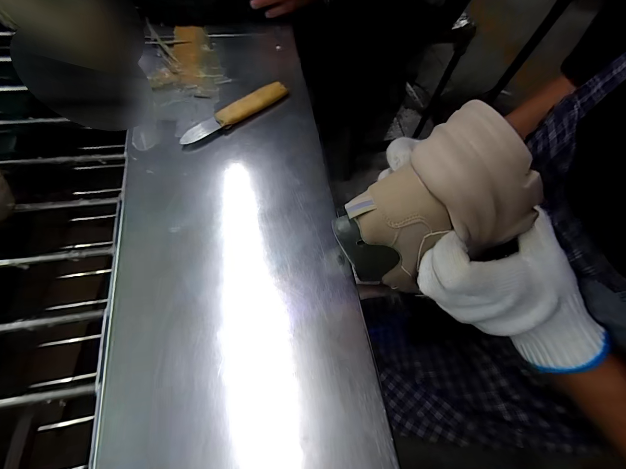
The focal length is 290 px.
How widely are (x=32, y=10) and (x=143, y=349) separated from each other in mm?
522

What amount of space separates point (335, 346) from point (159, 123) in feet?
1.125

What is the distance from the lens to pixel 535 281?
0.735 ft

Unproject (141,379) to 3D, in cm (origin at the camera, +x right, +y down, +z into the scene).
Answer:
(-15.0, 12.6, 25.5)

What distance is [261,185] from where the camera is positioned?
0.345 m

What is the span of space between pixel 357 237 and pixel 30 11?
57.7cm

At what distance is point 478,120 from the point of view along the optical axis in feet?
0.697

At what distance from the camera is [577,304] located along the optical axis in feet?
0.766

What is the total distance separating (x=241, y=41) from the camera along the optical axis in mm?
466

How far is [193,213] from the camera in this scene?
1.062 feet

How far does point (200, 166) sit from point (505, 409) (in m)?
0.462

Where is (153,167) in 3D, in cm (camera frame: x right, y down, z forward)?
(-18.9, -8.0, 34.6)

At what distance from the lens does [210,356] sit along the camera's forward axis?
0.265 m

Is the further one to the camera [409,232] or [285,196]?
[285,196]

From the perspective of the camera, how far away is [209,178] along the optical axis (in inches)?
13.43

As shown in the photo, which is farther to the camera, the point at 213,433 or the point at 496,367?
the point at 496,367

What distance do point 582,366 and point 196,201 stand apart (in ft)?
1.278

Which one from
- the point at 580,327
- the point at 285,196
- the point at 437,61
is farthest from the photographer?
the point at 437,61

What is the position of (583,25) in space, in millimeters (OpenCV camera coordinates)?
(1293, -1004, 1403)

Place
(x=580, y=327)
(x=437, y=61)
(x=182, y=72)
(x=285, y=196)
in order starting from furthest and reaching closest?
1. (x=437, y=61)
2. (x=182, y=72)
3. (x=285, y=196)
4. (x=580, y=327)

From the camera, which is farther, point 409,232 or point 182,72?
point 182,72

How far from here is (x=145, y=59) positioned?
0.413 m

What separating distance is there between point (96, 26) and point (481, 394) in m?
0.765
